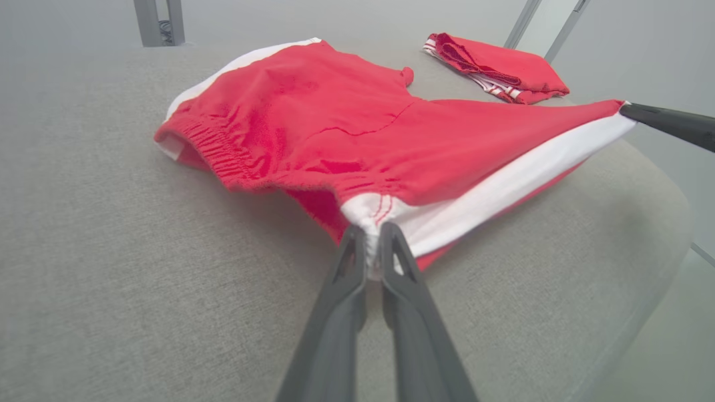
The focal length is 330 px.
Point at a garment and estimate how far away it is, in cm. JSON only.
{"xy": [300, 108], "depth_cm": 24.3}
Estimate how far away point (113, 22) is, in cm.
51.3
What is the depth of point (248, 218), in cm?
20.9
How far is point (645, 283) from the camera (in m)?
0.301
